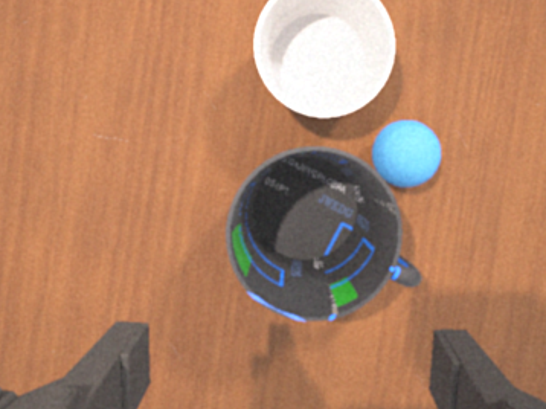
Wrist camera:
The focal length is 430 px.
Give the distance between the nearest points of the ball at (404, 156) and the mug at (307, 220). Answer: 0.012 metres
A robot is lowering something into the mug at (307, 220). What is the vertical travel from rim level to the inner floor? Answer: 0.081 metres
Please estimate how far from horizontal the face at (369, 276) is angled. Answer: 88 deg
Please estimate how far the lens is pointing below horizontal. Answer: 81 deg
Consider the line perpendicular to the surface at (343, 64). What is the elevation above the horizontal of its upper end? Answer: 90 deg
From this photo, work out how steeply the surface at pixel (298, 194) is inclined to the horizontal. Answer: 0 deg
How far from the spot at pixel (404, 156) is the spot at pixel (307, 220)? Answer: 0.082 metres
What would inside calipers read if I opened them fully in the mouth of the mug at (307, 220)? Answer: 0.084 metres
